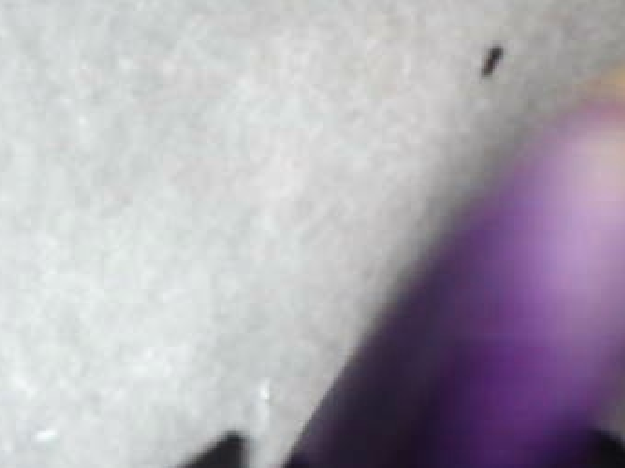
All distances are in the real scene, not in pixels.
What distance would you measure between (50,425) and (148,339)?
0.031 m

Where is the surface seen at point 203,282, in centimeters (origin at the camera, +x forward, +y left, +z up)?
(15.2, 1.9, -0.9)

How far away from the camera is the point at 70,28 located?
15.6cm

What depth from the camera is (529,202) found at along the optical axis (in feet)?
0.333

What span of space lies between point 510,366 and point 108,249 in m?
0.089

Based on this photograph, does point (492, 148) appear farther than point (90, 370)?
No

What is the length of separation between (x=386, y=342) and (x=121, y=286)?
6.9cm

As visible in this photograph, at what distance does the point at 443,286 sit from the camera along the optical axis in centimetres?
10.4

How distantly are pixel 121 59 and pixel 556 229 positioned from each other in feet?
0.291

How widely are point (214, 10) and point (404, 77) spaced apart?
36 millimetres

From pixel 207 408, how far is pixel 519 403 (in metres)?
0.075

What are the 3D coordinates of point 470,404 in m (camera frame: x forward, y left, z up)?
(0.096, -0.019, -0.020)

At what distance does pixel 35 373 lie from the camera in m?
0.171

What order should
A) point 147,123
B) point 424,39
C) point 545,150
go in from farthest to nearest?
point 147,123, point 424,39, point 545,150

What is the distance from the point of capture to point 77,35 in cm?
15.5

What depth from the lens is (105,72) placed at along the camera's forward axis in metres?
0.154

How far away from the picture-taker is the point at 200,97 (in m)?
0.147

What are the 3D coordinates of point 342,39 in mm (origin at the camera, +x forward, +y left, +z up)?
(135, -5, 32)

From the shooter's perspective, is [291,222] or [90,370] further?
[90,370]

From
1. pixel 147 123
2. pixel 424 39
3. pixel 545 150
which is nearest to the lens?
pixel 545 150

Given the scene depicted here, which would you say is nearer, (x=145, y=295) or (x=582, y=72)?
(x=582, y=72)

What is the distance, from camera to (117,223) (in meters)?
0.158

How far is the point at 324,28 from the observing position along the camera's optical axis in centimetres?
13.6
